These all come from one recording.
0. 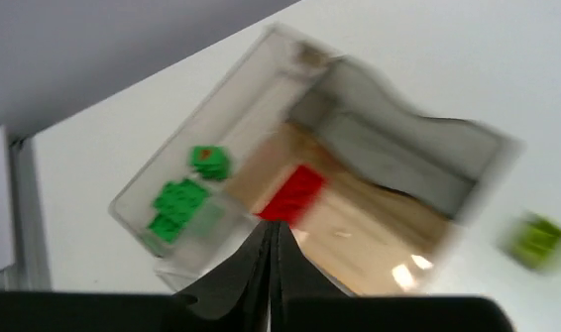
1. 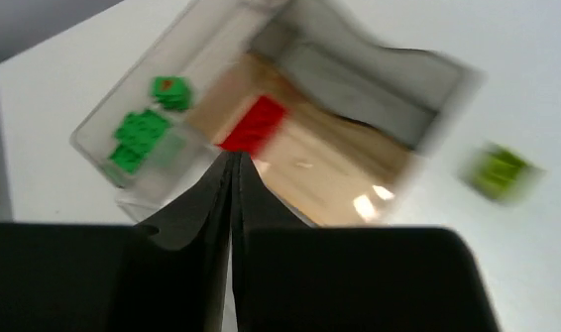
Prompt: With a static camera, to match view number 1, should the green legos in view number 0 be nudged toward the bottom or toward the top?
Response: toward the top

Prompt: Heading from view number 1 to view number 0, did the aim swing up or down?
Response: up

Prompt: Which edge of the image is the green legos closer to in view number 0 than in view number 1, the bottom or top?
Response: bottom

